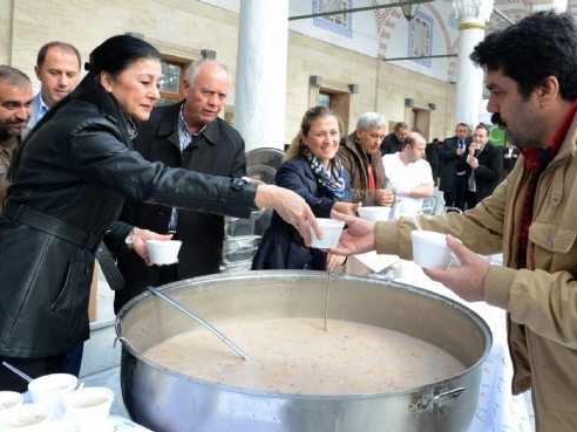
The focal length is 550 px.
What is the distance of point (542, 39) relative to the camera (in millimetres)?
1242

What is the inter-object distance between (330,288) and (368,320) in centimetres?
17

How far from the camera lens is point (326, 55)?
12.4 meters

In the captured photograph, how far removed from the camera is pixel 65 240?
159cm

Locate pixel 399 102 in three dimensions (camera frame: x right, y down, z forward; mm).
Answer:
(3077, -3157, 15166)

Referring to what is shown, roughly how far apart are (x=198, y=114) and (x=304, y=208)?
1300 mm

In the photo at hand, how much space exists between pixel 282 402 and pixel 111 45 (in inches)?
49.6

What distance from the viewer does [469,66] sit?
33.2ft

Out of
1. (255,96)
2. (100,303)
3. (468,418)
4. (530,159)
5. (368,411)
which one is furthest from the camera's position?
(255,96)

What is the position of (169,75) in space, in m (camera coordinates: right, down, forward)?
(-2.04, -2.42, 9.64)

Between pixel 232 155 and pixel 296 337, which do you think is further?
pixel 232 155

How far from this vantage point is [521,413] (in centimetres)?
168

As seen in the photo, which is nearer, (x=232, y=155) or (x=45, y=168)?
(x=45, y=168)

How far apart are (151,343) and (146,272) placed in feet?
3.58

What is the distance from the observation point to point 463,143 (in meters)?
7.65

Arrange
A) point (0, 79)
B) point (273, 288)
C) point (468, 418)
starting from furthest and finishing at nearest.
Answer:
1. point (0, 79)
2. point (273, 288)
3. point (468, 418)

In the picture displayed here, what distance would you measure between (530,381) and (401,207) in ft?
9.33

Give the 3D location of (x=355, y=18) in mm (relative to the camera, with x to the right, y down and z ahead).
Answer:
(1617, -4742, 13144)

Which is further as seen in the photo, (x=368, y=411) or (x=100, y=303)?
(x=100, y=303)

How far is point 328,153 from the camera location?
119 inches

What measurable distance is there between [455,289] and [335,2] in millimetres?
12123

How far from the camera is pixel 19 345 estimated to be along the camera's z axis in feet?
5.18

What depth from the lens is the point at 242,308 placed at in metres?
1.71
